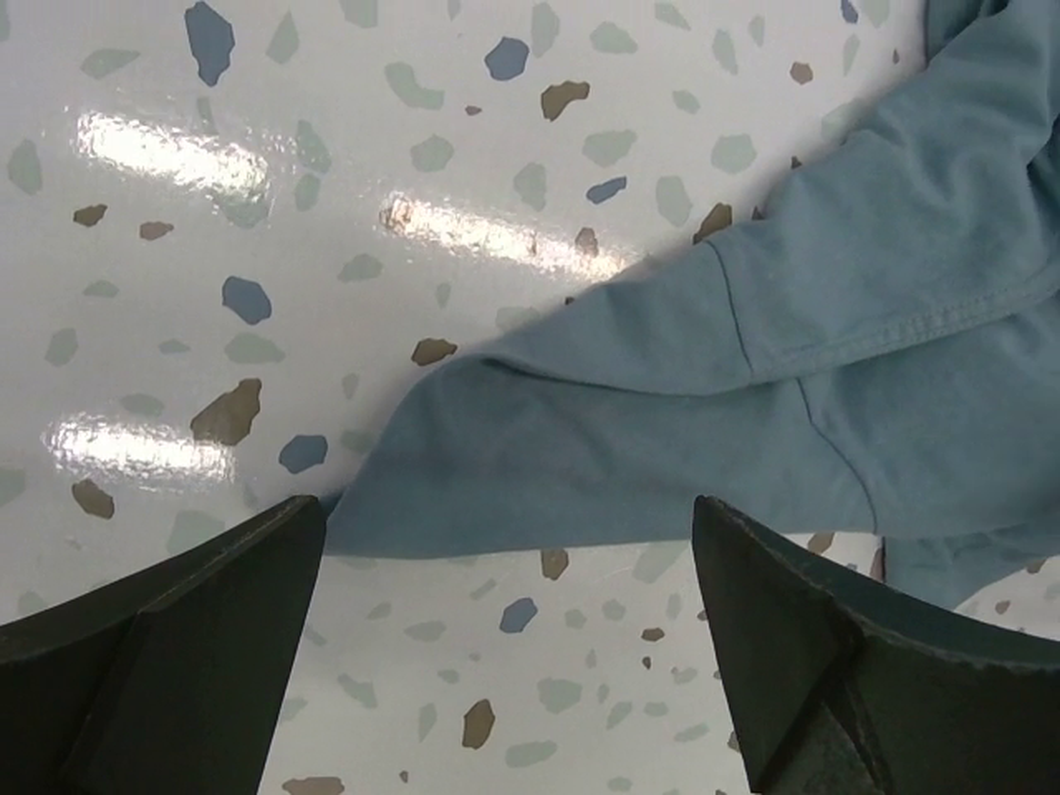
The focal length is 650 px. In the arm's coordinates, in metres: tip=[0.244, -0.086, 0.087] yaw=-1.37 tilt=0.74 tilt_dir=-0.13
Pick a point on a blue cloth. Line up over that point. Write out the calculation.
Blue cloth: pixel (845, 363)
Spot straight below the gripper: (452, 446)
Error right in the picture: about 0.145 m
Error up in the picture: about 0.027 m
Picture right, in the arm's axes = (cos(yaw), sin(yaw)) = (cos(-1.37), sin(-1.37)) = (0.199, -0.980)
Picture up, in the arm's axes = (-sin(yaw), cos(yaw)) = (0.980, 0.199)
Move = error right * picture right + error up * picture up = 0.145 * (0.199, -0.980) + 0.027 * (0.980, 0.199) = (0.055, -0.137) m
Goal = tip + move = (0.244, -0.086) + (0.055, -0.137) = (0.299, -0.223) m
Length of the move = sqrt(0.055^2 + (-0.137)^2) = 0.148 m
Lined up already (within 0.02 m)? 0.148 >= 0.02, so no
